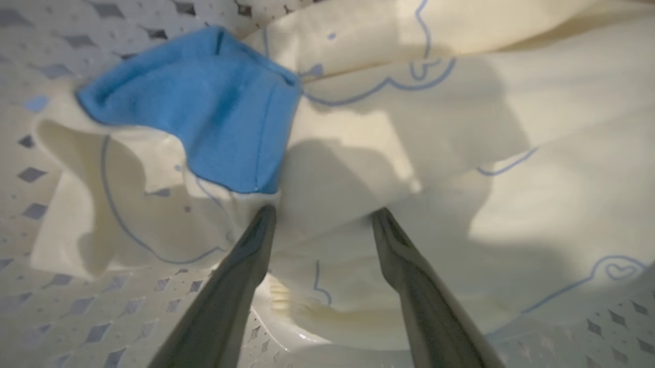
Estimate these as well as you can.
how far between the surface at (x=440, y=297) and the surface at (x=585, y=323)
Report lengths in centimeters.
Roughly 12.8 centimeters
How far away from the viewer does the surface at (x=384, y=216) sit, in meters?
Roughly 0.097 meters
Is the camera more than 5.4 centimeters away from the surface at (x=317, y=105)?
Yes
